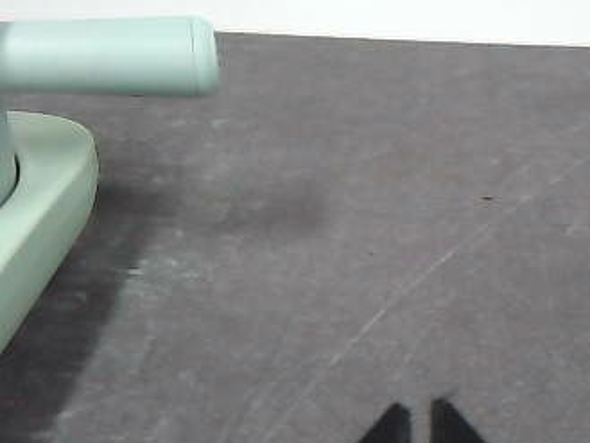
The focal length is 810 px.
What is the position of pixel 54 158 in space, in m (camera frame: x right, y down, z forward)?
(-0.102, -0.027, 0.371)

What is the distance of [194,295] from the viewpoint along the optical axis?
14.78 inches

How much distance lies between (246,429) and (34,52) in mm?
160

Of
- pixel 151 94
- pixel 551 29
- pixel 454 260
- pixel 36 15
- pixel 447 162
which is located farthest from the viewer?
pixel 36 15

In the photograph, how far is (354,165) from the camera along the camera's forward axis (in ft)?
1.599

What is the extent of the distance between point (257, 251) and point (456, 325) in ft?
0.362

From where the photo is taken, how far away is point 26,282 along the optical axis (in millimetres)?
318

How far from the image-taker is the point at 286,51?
2.204 ft

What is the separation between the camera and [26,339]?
0.352 metres

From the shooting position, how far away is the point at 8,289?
305 millimetres

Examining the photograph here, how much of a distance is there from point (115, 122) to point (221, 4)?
213 mm

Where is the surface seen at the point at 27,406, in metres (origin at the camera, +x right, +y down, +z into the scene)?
(-0.097, 0.069, 0.317)

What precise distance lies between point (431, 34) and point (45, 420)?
50.1 centimetres

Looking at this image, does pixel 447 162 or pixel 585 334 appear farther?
pixel 447 162

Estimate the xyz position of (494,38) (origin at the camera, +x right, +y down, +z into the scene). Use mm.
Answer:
(173, -161, 694)

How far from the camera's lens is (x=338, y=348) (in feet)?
1.109

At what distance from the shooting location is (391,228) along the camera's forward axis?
42.2 cm

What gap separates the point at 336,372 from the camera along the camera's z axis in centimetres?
32.6

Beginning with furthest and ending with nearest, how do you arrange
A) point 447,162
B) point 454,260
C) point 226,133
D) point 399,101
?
point 399,101 > point 226,133 > point 447,162 > point 454,260

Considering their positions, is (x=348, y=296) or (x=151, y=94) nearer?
(x=151, y=94)

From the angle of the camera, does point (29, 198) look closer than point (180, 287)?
Yes

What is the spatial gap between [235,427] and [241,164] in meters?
0.219
